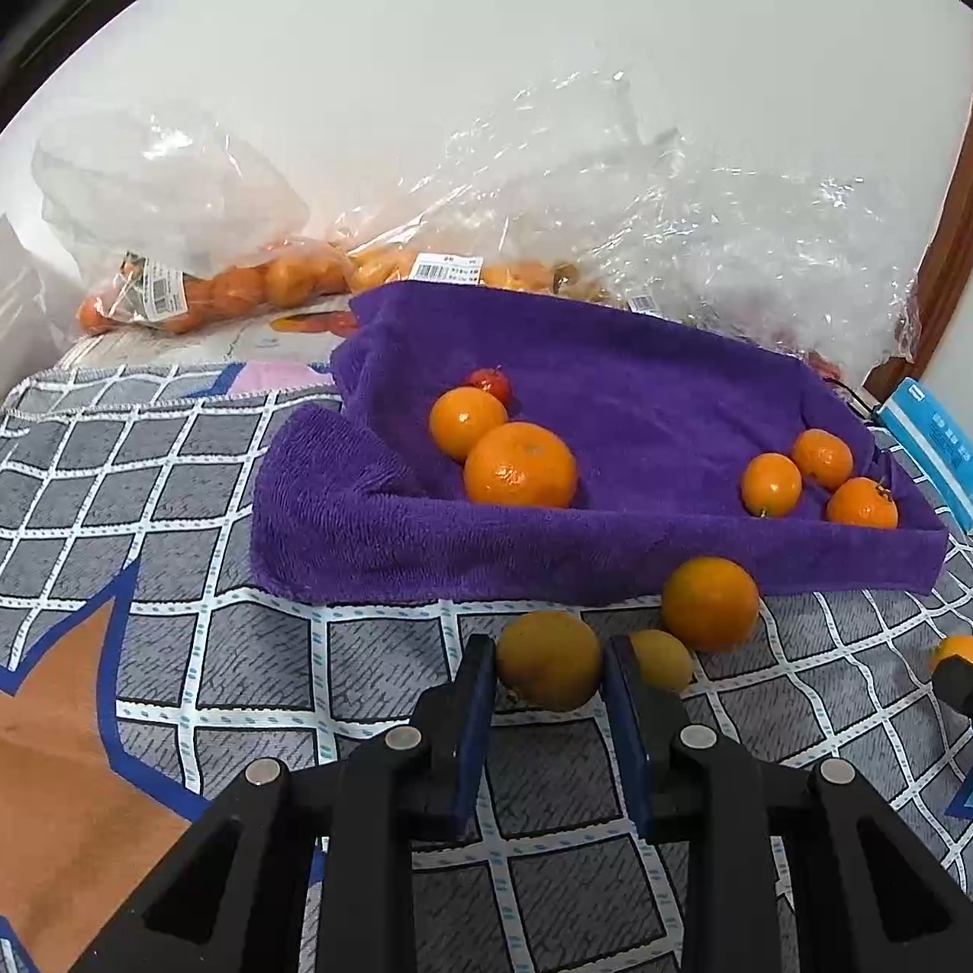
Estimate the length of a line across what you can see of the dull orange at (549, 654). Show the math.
Real span ≈ 2.5 cm
Edge pixels: (549, 610), (549, 710)
Apparent span = 710 - 610 = 100 px
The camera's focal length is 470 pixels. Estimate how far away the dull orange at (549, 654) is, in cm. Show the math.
Depth = focal length · real span / apparent span = 470 · 2.5 / 100 = 11.8 cm
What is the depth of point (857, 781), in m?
0.059
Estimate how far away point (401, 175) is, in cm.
28.3
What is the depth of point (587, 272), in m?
0.331
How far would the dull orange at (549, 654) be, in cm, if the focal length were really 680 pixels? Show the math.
Depth = focal length · real span / apparent span = 680 · 2.5 / 100 = 17.0 cm
